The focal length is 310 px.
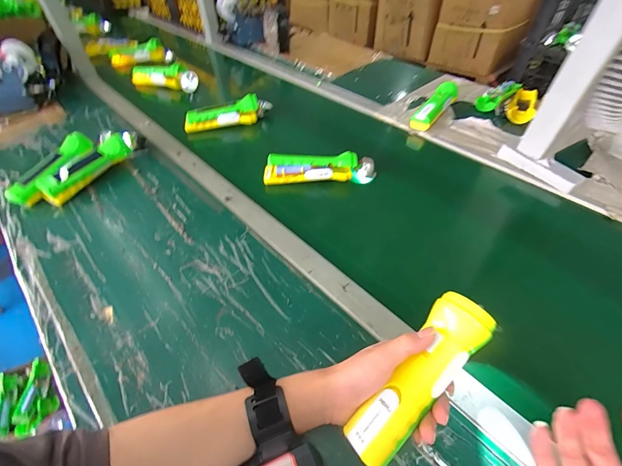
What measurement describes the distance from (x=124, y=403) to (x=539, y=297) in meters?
0.778

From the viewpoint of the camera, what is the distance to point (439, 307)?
0.978 feet

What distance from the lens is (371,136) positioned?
0.786 metres

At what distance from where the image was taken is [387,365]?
27.5 centimetres

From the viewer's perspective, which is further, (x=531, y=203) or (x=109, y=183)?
(x=531, y=203)

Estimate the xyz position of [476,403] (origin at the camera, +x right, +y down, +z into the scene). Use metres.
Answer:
(0.173, 0.178, 0.328)

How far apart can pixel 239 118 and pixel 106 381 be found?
1.874 feet

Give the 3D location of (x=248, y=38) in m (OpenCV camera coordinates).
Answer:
(-0.221, -0.692, 1.111)

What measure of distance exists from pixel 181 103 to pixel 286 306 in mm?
763

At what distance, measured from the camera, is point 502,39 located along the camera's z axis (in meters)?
2.236

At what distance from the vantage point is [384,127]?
76.1cm

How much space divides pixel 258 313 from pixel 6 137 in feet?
2.447

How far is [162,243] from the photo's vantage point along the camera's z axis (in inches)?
19.30

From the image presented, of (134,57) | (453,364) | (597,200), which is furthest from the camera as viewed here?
(134,57)

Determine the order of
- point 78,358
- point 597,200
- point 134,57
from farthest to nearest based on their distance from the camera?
point 134,57
point 597,200
point 78,358

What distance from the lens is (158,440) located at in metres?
0.268

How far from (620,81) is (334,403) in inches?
22.94

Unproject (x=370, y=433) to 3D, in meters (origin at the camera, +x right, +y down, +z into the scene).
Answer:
(0.051, 0.172, 0.269)

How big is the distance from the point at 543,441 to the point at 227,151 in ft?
2.568

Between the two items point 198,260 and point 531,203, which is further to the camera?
point 531,203

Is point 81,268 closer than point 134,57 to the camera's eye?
Yes

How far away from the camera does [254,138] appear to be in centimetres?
79.5

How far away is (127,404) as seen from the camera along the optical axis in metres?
0.341
